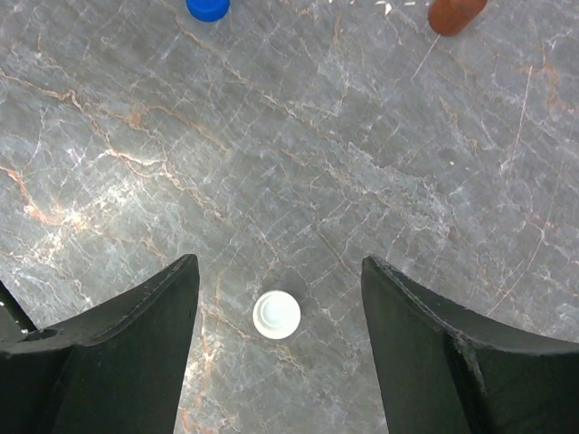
What distance is the surface at 377,108 from the camera at? Tell me briefly.
Answer: Depth: 28.1 cm.
I'd like to know the distance between the surface at 169,382 and the whitish cap at 276,315. Tell me briefly.
Answer: approx 16.0 cm
Depth reading at the surface at 169,382? Tell me briefly.
Answer: 10.9 cm, roughly.
